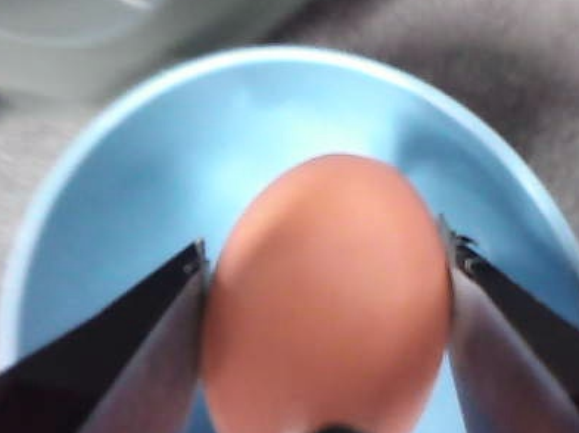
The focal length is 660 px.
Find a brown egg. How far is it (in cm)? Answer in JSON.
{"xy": [326, 318], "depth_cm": 10.1}
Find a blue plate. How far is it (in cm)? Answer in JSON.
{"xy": [162, 174], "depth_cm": 16.3}
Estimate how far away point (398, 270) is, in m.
0.106
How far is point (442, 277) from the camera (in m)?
0.113
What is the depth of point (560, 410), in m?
0.081
